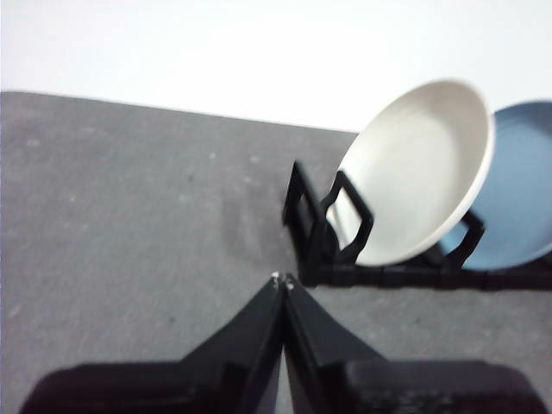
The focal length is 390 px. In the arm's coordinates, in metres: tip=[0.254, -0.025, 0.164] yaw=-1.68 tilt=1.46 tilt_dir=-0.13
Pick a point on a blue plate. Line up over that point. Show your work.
Blue plate: pixel (517, 198)
Spot straight below the gripper: below the image
Error right in the image ~ 0.262 m
Error up in the image ~ 0.268 m
Image right, in the arm's axes = (cos(yaw), sin(yaw)) = (cos(-1.68), sin(-1.68)) = (-0.109, -0.994)
Image up, in the arm's axes = (-sin(yaw), cos(yaw)) = (0.994, -0.109)
Move = error right * image right + error up * image up = 0.262 * (-0.109, -0.994) + 0.268 * (0.994, -0.109) = (0.238, -0.290) m
Goal = tip + move = (0.254, -0.025) + (0.238, -0.290) = (0.492, -0.315) m
Distance to move = sqrt(0.238**2 + (-0.290)**2) = 0.375 m
Lined up to begin with (within 0.02 m)? 0.375 >= 0.02, so no
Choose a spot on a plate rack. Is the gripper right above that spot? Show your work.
Plate rack: pixel (323, 228)
Spot straight below the gripper: below the image
Error right in the image ~ 0.051 m
Error up in the image ~ 0.193 m
Image right, in the arm's axes = (cos(yaw), sin(yaw)) = (cos(-1.68), sin(-1.68)) = (-0.109, -0.994)
Image up, in the arm's axes = (-sin(yaw), cos(yaw)) = (0.994, -0.109)
Move = error right * image right + error up * image up = 0.051 * (-0.109, -0.994) + 0.193 * (0.994, -0.109) = (0.186, -0.072) m
Goal = tip + move = (0.254, -0.025) + (0.186, -0.072) = (0.440, -0.097) m
Distance to move = sqrt(0.186**2 + (-0.072)**2) = 0.199 m
Lined up (within 0.02 m)? 0.199 >= 0.02, so no
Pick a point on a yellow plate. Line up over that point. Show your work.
Yellow plate: pixel (418, 168)
Spot straight below the gripper: below the image
Error right in the image ~ 0.149 m
Error up in the image ~ 0.269 m
Image right, in the arm's axes = (cos(yaw), sin(yaw)) = (cos(-1.68), sin(-1.68)) = (-0.109, -0.994)
Image up, in the arm's axes = (-sin(yaw), cos(yaw)) = (0.994, -0.109)
Move = error right * image right + error up * image up = 0.149 * (-0.109, -0.994) + 0.269 * (0.994, -0.109) = (0.251, -0.177) m
Goal = tip + move = (0.254, -0.025) + (0.251, -0.177) = (0.505, -0.202) m
Distance to move = sqrt(0.251**2 + (-0.177)**2) = 0.307 m
Lined up to begin with (within 0.02 m)? 0.307 >= 0.02, so no
